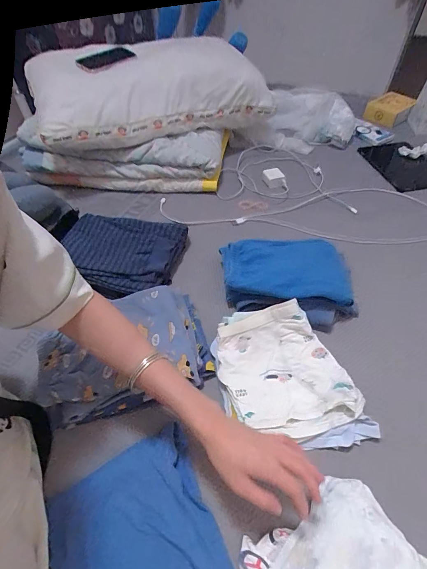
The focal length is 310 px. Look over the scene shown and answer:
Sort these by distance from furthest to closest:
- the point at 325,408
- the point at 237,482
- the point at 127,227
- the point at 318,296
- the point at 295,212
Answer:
the point at 295,212
the point at 127,227
the point at 318,296
the point at 325,408
the point at 237,482

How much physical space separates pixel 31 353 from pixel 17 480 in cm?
24.8

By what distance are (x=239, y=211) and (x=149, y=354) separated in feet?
1.890

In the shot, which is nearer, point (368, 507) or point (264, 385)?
point (368, 507)

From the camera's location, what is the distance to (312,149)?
106.2cm

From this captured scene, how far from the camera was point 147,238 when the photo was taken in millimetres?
679

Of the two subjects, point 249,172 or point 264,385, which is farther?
point 249,172

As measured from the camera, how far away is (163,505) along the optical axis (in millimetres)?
404

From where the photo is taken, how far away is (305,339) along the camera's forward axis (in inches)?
21.36

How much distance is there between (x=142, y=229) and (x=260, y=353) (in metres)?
0.375

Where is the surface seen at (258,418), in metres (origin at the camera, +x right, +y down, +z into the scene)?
(0.068, 0.199, 0.461)

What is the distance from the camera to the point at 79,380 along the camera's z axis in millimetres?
461

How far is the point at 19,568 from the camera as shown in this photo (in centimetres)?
34.4

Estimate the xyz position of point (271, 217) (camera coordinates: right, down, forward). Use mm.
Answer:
(154, -176, 819)

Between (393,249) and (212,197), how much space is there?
1.592ft

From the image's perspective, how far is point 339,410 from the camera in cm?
46.4

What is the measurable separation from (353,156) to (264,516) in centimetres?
106.8

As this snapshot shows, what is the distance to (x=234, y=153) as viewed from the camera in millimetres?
1038

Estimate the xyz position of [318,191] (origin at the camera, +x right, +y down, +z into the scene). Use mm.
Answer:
(296, -264, 878)

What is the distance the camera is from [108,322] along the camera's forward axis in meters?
0.380

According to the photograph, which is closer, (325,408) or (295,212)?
(325,408)

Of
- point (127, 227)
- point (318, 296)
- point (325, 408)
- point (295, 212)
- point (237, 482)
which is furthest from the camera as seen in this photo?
point (295, 212)

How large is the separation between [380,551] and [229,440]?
229 mm
